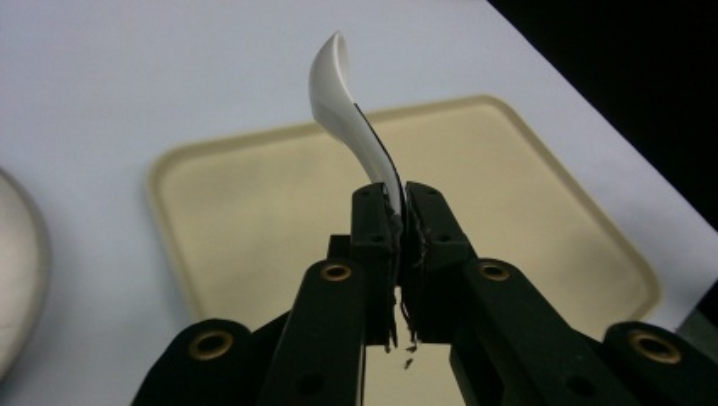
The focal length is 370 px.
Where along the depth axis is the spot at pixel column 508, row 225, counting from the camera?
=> 0.326 m
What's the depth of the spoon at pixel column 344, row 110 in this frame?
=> 0.117 m
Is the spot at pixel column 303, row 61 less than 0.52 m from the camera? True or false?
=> true
